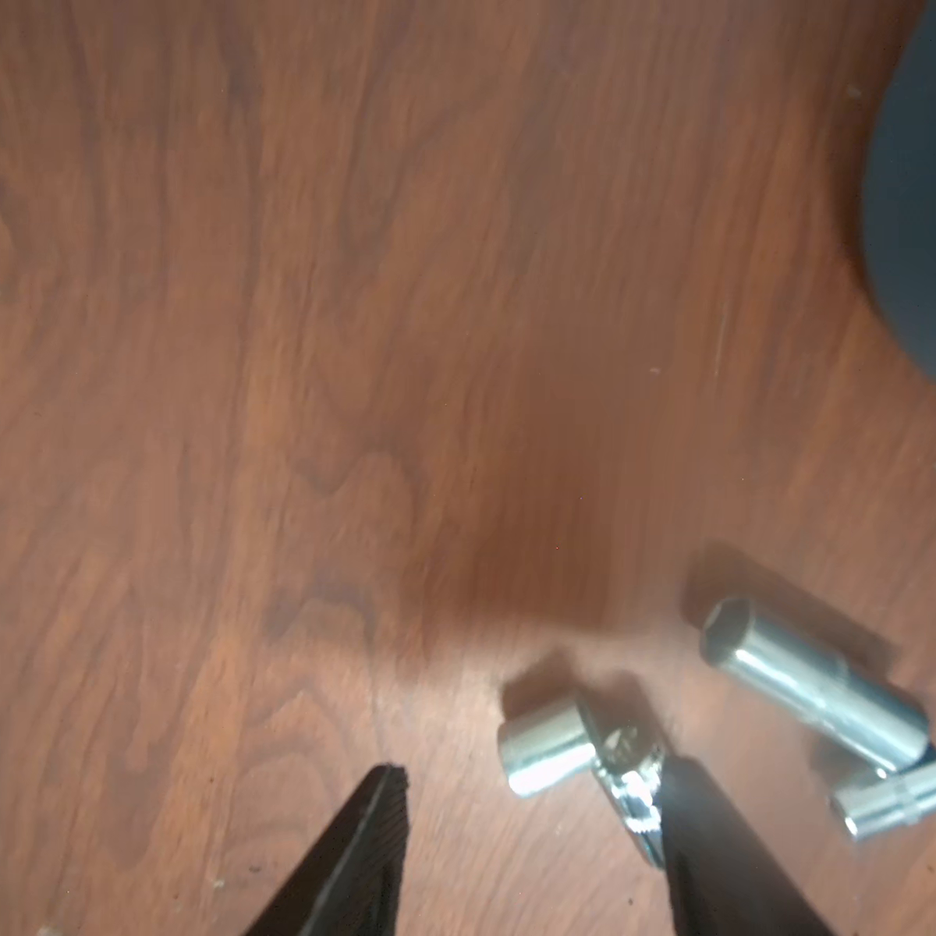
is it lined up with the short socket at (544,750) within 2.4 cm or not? yes
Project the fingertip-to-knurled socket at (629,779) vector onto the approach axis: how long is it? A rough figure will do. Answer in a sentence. The forward offset of the knurled socket at (629,779) from the gripper's fingertips along the gripper's axis is 1 cm.
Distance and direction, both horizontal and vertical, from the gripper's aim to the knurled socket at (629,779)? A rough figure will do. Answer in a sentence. The planar move that aligns the end effector with the knurled socket at (629,779) is 2 cm right and 2 cm down.
